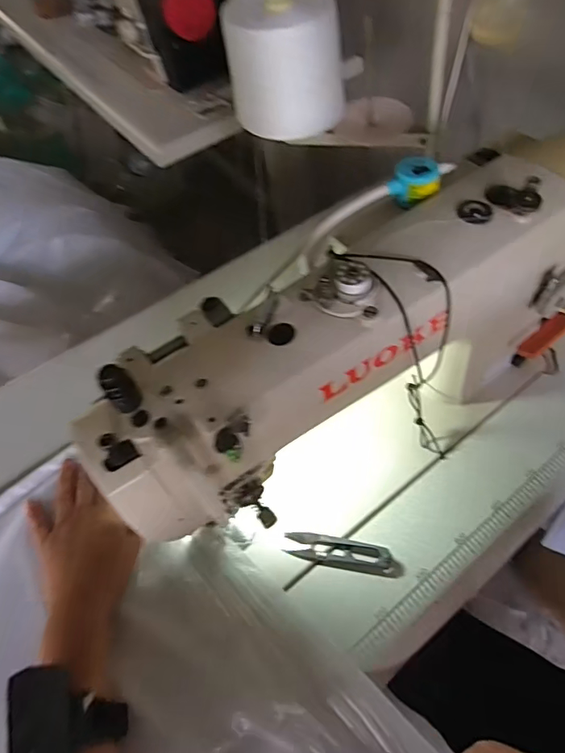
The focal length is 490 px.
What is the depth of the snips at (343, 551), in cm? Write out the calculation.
Endpoints: (283, 550), (402, 572)
True size ≈ 11.5 cm
Size in pixels = √((402 − 283)² + (572 − 550)²) = 121 px
Distance = focal length × true size ÷ size in pixels = 490 × 11.5 ÷ 121 = 46.6 cm
